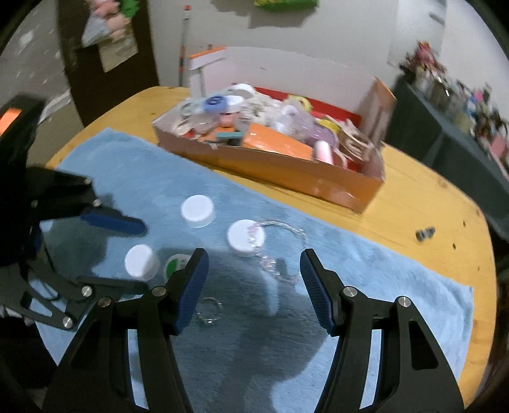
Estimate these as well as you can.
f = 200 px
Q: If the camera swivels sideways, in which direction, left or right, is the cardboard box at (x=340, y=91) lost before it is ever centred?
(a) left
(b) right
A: (a)
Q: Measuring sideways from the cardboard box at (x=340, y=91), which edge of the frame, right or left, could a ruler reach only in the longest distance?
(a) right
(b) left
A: (b)
